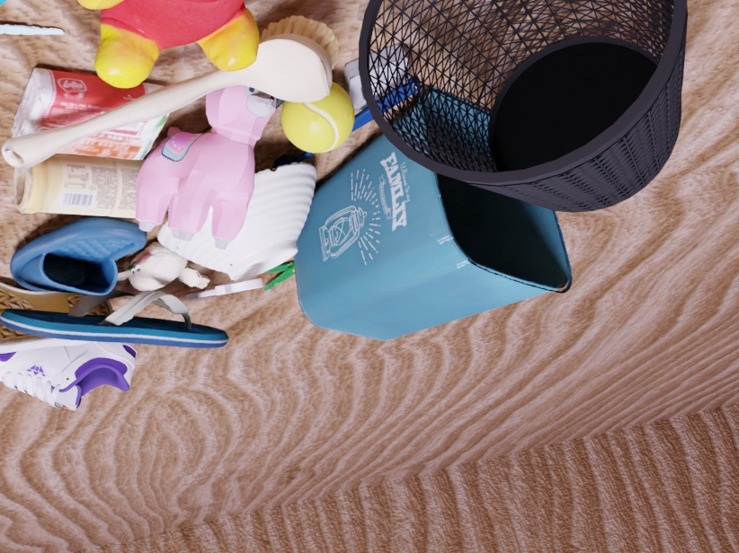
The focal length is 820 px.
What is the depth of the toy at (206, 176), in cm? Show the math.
Edges: (224, 88), (182, 238)
Physical span across the line of sight ≈ 13.5 cm
Span in the image = sqrt((224 - 182)^2 + (238 - 88)^2) = 156 px
Distance = focal length * physical span / span in the image = 820 * 13.5 / 156 = 71.0 cm
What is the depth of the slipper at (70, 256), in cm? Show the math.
Edges: (10, 272), (146, 236)
Physical span across the line of sight ≈ 14.4 cm
Span in the image = sqrt((146 - 10)^2 + (272 - 236)^2) = 141 px
Distance = focal length * physical span / span in the image = 820 * 14.4 / 141 = 83.7 cm
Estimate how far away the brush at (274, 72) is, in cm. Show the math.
Edges: (2, 144), (334, 66)
Physical span across the line of sight ≈ 26.2 cm
Span in the image = sqrt((334 - 2)^2 + (144 - 66)^2) = 341 px
Distance = focal length * physical span / span in the image = 820 * 26.2 / 341 = 63.0 cm
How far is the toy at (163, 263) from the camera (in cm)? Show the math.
Edges: (140, 252), (203, 289)
Physical span across the line of sight ≈ 8.3 cm
Span in the image = sqrt((203 - 140)^2 + (289 - 252)^2) = 73 px
Distance = focal length * physical span / span in the image = 820 * 8.3 / 73 = 93.2 cm
